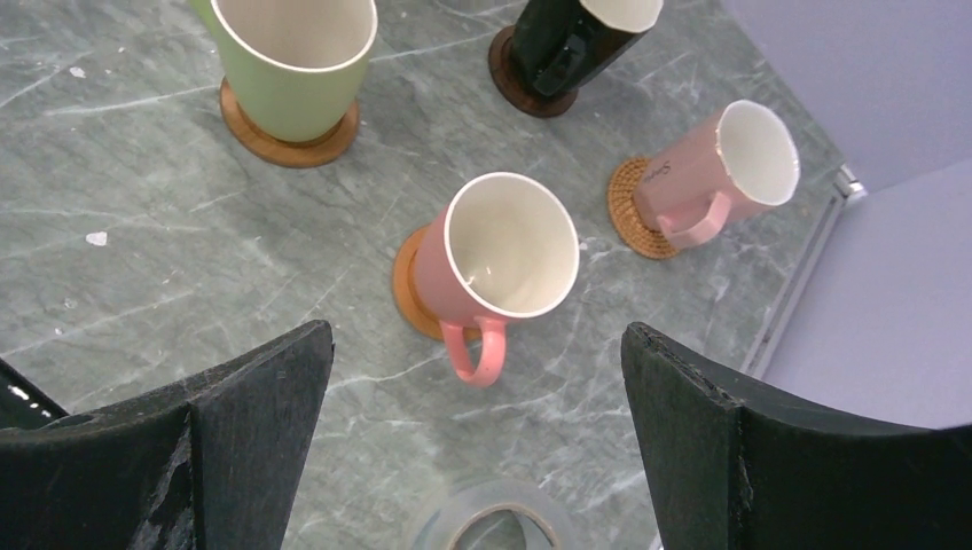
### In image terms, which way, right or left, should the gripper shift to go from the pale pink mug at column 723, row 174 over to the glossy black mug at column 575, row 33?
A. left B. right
A.

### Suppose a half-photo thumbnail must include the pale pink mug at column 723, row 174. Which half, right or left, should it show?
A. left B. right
B.

